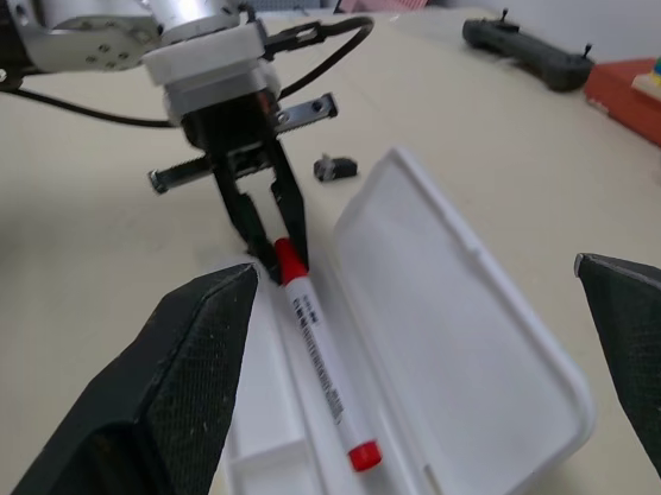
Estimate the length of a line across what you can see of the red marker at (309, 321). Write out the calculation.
Actual span ≈ 12.7 cm
Edges: (277, 241), (369, 468)
Span in the image = √((369 - 277)² + (468 - 241)²) = 245 px
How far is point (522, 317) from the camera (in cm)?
19.5
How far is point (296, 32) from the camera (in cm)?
25.5
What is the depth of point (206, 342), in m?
0.073
